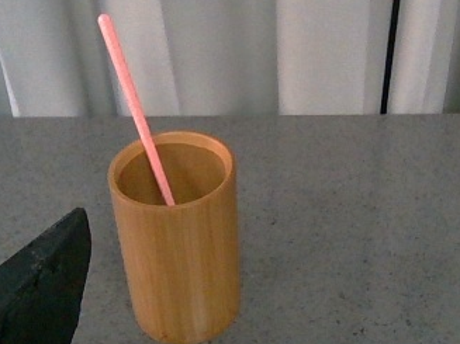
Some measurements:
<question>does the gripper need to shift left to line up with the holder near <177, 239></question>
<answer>yes</answer>
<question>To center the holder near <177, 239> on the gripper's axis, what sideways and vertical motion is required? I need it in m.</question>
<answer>left: 0.060m, then down: 0.173m</answer>
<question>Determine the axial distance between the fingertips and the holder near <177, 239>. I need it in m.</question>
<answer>about 0.175m</answer>
